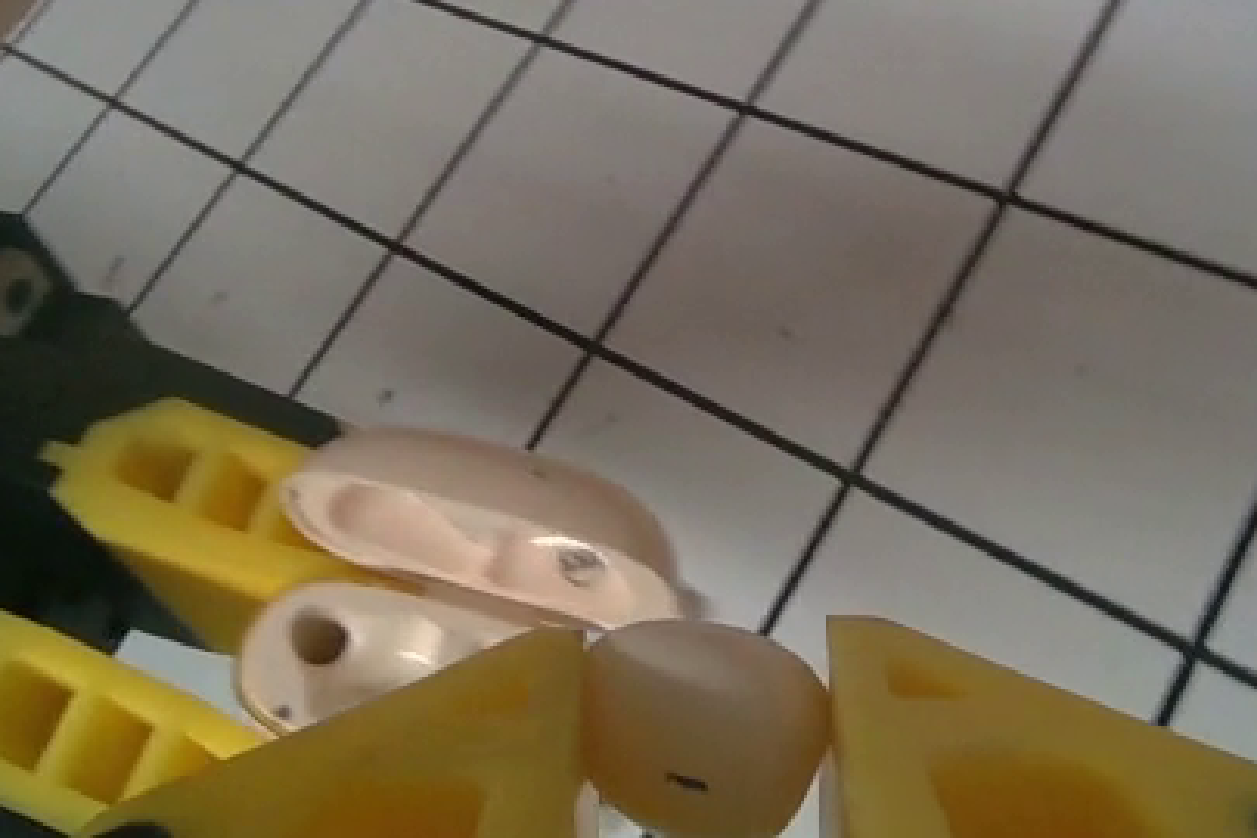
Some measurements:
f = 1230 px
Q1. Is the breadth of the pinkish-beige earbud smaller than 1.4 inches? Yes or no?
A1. yes

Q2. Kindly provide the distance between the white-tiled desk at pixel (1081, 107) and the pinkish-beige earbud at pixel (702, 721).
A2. It's about 13.3 inches.

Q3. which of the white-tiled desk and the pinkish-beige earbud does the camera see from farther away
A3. The white-tiled desk, by depth.

